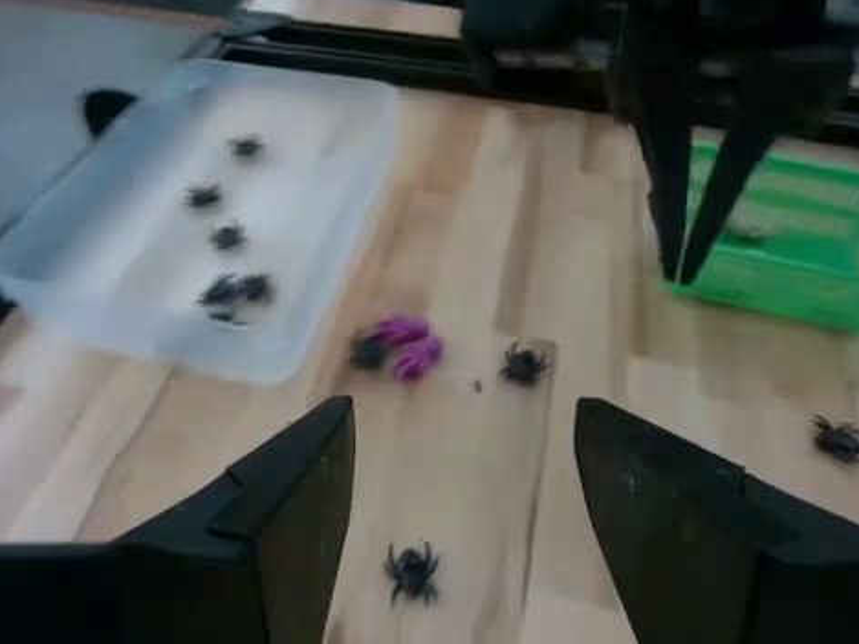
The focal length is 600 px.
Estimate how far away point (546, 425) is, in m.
0.34
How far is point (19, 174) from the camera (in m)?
1.84
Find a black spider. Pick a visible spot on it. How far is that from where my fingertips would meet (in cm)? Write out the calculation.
Where the fingertips would meet: at (468, 423), depth ≈ 11.0 cm
Black spider: at (409, 569), depth ≈ 28.9 cm
Forward = object depth − fingertip depth = 28.9 − 11.0 = 17.9 cm
Right of the fingertips ≈ -1.2 cm
Down from the fingertips ≈ 10.3 cm
Total distance = √(forward² + right² + down²) = √(17.9² + (-1.2)² + 10.3²) = 20.7 cm
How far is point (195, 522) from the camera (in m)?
0.06
